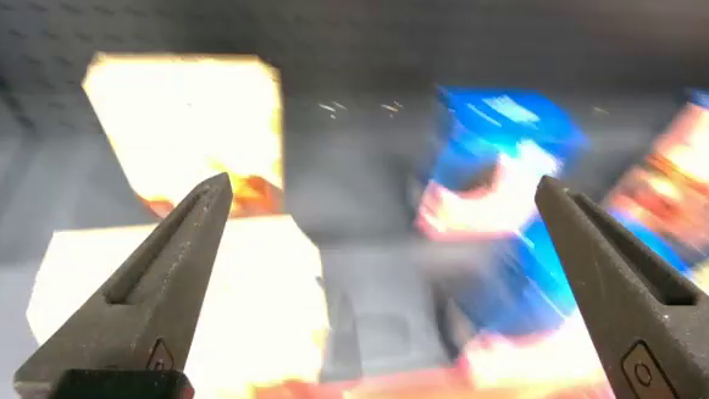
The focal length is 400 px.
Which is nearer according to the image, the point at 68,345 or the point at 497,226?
the point at 68,345

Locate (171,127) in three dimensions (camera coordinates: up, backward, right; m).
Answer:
(0.054, -0.300, -0.138)

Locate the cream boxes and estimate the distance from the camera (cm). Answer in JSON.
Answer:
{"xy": [184, 117], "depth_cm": 29.5}

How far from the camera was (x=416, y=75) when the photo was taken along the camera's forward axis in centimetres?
51.8

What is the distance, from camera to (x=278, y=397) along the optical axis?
0.940 ft

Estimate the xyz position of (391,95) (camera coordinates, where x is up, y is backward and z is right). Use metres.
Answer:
(0.140, -0.538, 0.049)

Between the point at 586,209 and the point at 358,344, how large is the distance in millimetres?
272

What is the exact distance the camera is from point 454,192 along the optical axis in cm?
38.1

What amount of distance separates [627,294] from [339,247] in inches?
13.33

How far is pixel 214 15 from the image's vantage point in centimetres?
41.9

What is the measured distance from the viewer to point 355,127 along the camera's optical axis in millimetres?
534

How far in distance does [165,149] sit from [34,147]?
0.24m

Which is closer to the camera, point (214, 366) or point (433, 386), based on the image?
point (214, 366)

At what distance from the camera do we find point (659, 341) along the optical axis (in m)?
0.07

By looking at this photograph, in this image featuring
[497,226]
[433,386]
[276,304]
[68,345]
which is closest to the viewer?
[68,345]

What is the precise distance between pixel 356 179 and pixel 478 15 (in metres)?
0.24

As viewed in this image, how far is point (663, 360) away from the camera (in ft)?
0.24

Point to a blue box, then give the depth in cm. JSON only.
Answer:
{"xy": [500, 161], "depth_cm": 35.0}

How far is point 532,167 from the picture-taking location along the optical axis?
0.36 metres
